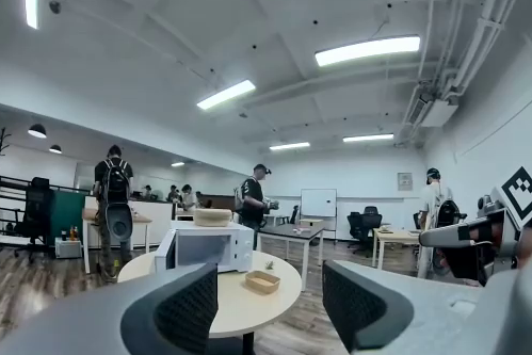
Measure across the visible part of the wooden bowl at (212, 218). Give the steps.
Physical size ≈ 21.1 cm
Edges: (193, 217), (230, 217)
Apparent size = 230 − 193 = 37 px
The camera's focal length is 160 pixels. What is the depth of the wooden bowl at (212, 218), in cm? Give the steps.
Distance from the camera = focal length × physical size / apparent size = 160 × 21.1 / 37 = 91.2 cm
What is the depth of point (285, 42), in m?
2.138
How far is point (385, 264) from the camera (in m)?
2.726
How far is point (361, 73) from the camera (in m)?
2.456
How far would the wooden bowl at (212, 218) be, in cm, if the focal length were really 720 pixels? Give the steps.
Distance from the camera = focal length × physical size / apparent size = 720 × 21.1 / 37 = 410.6 cm
